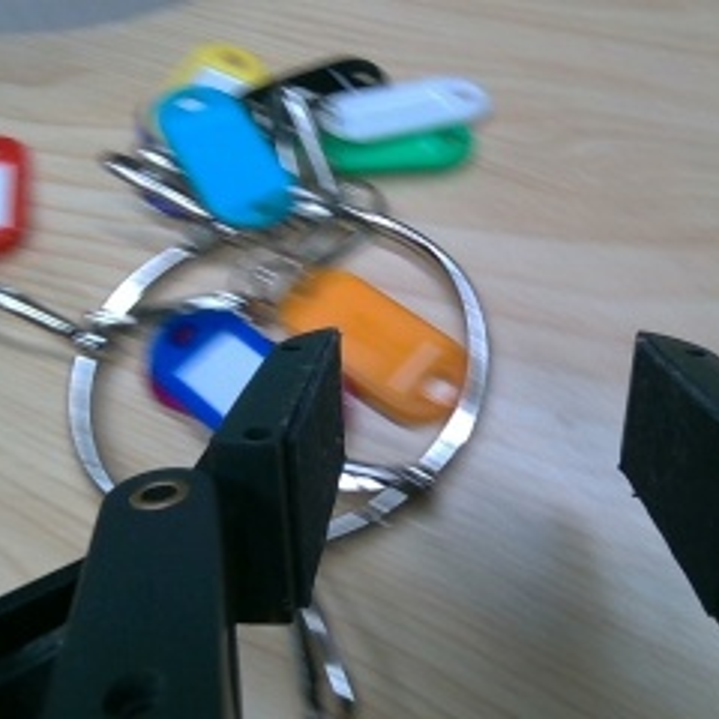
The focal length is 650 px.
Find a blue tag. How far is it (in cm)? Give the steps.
Pixel: (211, 352)
Endpoints: (172, 402), (232, 313)
Apparent span = sqrt((232 - 172)^2 + (402 - 313)^2) = 107 px
True span ≈ 2.3 cm
Depth = focal length * true span / apparent span = 650 * 2.3 / 107 = 14.0 cm
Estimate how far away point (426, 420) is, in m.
0.137
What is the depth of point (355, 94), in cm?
18.0
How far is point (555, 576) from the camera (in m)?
0.122
